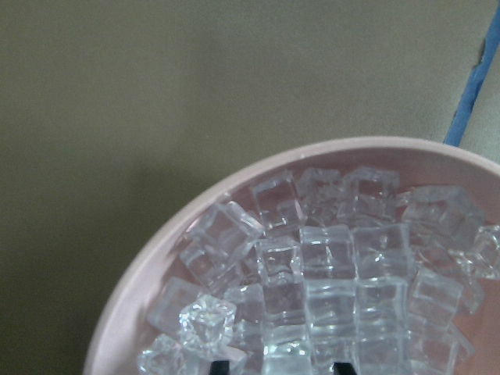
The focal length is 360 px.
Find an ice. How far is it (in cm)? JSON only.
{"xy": [326, 246], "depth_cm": 16.8}
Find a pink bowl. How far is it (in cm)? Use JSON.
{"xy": [424, 162], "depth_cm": 13.6}
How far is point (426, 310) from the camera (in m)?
0.174
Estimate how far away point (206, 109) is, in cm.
20.9
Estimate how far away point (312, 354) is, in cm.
16.9
